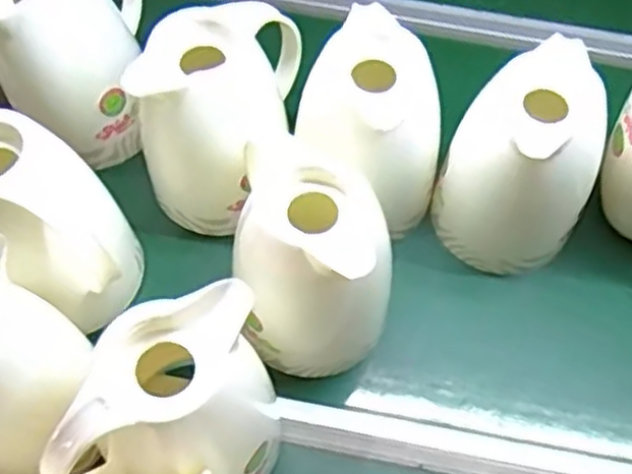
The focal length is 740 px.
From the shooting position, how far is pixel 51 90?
2.523 ft

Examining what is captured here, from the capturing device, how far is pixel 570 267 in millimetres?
798

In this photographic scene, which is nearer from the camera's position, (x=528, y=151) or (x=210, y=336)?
(x=210, y=336)

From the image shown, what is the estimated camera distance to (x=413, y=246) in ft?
2.575

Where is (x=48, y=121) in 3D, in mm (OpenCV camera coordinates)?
(-272, -115, 783)

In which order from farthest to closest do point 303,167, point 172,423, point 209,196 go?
point 209,196 > point 303,167 > point 172,423

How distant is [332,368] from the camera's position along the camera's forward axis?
699 mm

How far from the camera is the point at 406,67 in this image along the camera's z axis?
2.261 ft

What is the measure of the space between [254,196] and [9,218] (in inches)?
7.55

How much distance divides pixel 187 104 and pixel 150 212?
192 mm

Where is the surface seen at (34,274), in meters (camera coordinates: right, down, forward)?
(-0.234, 0.032, 0.625)

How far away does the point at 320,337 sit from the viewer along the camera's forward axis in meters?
0.660

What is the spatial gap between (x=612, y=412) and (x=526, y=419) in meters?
0.108

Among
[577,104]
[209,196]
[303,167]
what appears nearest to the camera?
[303,167]

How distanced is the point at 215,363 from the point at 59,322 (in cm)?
13.1

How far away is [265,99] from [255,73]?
2.7cm

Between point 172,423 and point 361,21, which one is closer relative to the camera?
point 172,423

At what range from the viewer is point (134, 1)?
33.70 inches

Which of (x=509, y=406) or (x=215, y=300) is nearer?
(x=215, y=300)

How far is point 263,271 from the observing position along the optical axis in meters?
0.619

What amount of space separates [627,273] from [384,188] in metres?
0.294

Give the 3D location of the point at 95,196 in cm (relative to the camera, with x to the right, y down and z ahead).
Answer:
(-19.6, -3.4, 67.6)

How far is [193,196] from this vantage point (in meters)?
0.755
